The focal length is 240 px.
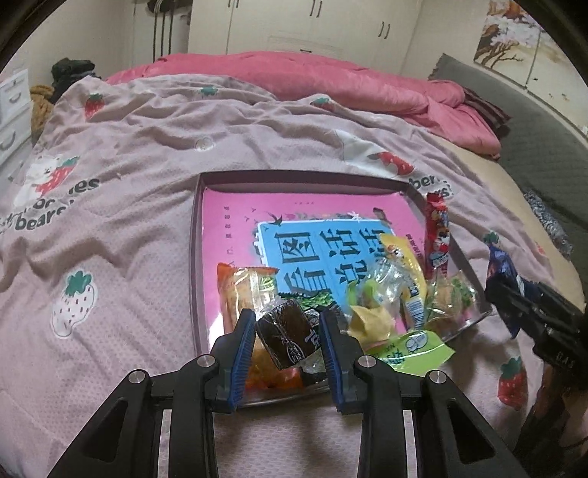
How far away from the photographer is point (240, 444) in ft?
0.36

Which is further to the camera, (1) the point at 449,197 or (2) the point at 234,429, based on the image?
(1) the point at 449,197

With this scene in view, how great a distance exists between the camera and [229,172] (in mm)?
250

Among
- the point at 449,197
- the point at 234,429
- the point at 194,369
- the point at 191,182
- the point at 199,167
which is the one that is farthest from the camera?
the point at 449,197

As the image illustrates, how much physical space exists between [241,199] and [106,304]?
0.18 meters

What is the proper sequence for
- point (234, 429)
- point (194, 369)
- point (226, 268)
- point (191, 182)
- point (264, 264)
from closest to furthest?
point (194, 369)
point (234, 429)
point (226, 268)
point (264, 264)
point (191, 182)

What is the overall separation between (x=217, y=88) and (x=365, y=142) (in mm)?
330

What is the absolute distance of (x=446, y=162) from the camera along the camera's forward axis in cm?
47.0

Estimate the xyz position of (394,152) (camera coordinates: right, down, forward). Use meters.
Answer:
(0.211, -0.185, 0.442)

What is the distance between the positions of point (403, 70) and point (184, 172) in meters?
3.12

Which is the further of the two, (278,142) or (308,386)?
(278,142)

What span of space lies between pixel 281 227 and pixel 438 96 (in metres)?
1.45

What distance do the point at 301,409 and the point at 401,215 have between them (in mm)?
274

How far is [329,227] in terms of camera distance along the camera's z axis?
0.855 ft

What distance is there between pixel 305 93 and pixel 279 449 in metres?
0.69

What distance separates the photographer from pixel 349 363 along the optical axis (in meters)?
0.08

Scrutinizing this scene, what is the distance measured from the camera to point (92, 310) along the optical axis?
141 millimetres

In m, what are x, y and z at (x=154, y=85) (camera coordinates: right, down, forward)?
(-0.306, -0.352, 0.376)

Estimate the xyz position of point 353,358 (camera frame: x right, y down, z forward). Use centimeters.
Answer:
(2.3, 4.5, 8.0)

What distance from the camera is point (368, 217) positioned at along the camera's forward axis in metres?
0.29

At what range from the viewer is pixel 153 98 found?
13.85 inches

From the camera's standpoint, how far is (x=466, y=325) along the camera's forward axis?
0.608 ft

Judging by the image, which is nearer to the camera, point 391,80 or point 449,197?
point 449,197
